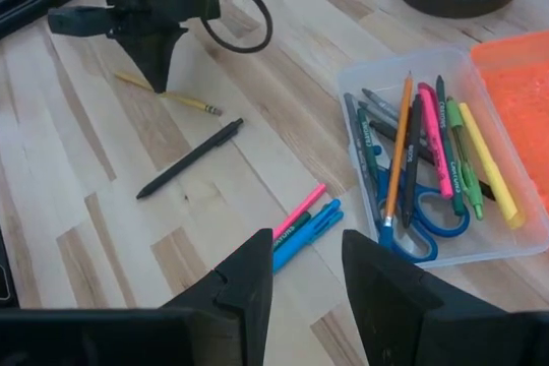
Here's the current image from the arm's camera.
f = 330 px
> Which thirds line could the blue-handled scissors reach without crossing the centre of the frame: left or right?
right
> Say the blue-handled scissors is blown rightward. Does it drift toward the edge or the middle of the image?
the edge
